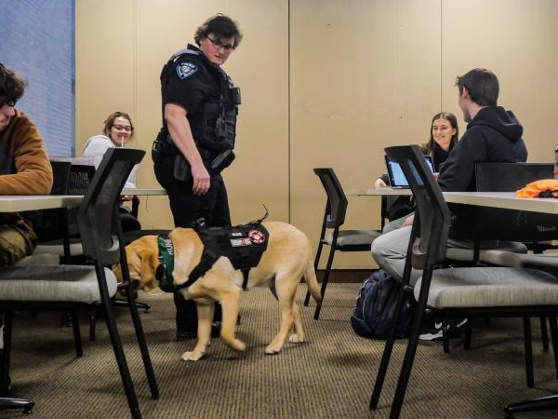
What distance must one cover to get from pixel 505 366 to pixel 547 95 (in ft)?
10.4

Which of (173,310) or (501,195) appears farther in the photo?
(173,310)

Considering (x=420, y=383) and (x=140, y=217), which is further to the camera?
(x=140, y=217)

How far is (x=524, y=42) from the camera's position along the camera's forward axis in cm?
478

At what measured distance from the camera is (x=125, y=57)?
4.54 meters

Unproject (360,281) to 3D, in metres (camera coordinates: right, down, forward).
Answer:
(0.65, 0.58, 4.70)

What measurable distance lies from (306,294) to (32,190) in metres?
2.30

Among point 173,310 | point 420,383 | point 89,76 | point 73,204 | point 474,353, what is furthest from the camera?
point 89,76

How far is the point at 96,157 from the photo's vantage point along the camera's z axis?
3.72 meters

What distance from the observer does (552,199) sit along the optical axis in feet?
4.65

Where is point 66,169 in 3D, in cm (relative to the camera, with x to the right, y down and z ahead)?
(-96, -18, 260)

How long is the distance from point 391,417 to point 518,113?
383 centimetres

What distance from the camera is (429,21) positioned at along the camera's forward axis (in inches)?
184

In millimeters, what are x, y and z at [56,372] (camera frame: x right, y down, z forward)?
(-846, 620, 2186)

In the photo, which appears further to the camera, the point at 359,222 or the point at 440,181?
the point at 359,222

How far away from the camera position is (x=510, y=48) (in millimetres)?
4772

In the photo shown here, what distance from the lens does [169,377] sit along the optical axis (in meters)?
2.13

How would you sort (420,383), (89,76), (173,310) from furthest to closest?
1. (89,76)
2. (173,310)
3. (420,383)

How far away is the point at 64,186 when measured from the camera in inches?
101

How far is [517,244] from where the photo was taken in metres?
2.79

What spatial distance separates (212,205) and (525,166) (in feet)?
4.46

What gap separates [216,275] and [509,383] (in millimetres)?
1145

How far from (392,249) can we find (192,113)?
1055mm
